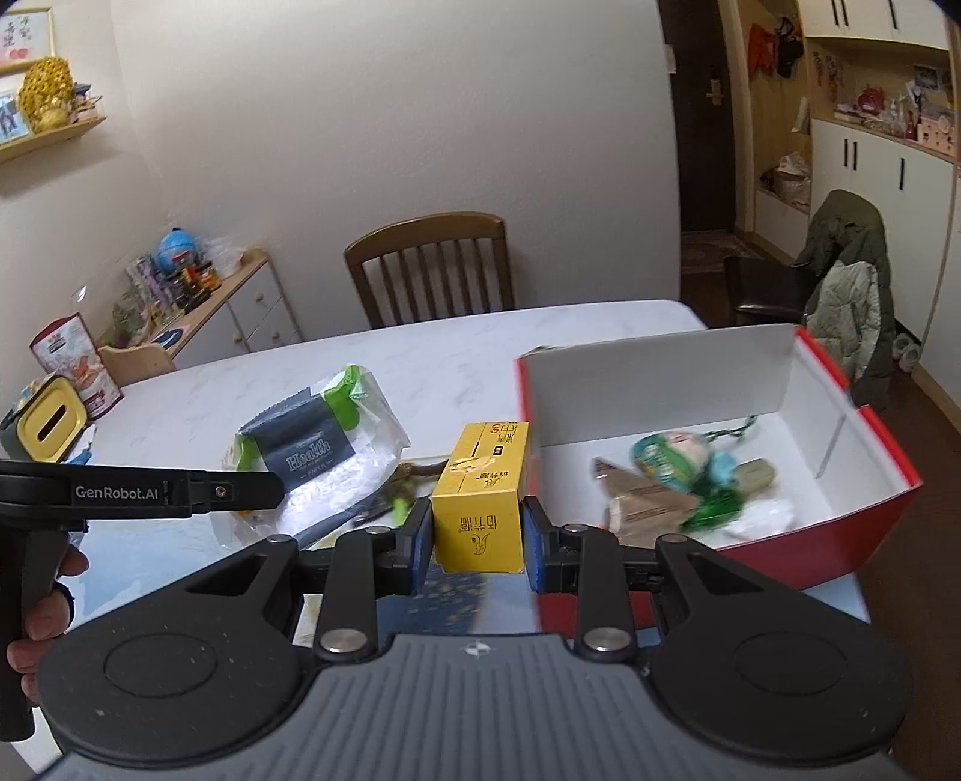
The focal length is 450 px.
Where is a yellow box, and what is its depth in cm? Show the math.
Position in the image: (475, 497)
Opposite edges: (432, 495), (519, 498)
Apparent size = sqrt((519 - 432)^2 + (498 - 495)^2) = 87 px
Physical size ≈ 2.6 cm
Distance from the camera = focal length * physical size / apparent size = 450 * 2.6 / 87 = 13.4 cm
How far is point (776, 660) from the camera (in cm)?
4.4
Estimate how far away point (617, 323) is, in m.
0.600
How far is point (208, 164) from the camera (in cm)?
107.2
